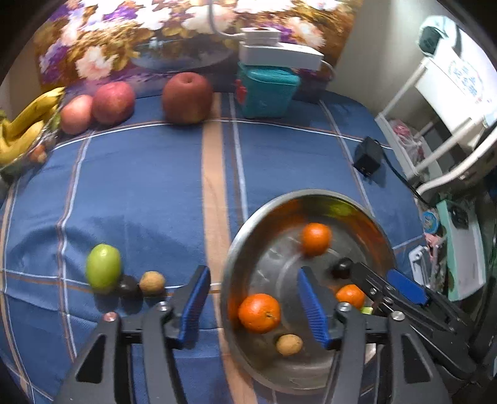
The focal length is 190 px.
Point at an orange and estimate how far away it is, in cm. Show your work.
Location: (316, 239)
Edge pixels: (316, 222), (316, 256)
Apparent size = 256 - 222 = 34 px
Real size ≈ 3.8 cm
Distance = focal length × real size / apparent size = 190 × 3.8 / 34 = 21.2 cm
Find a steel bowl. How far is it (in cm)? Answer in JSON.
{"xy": [236, 245], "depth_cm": 17.1}
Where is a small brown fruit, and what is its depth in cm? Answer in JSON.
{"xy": [289, 344], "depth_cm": 15.8}
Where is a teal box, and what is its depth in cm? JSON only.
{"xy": [267, 89], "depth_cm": 22.1}
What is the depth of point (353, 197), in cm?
26.4
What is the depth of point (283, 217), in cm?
20.9
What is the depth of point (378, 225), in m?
0.218
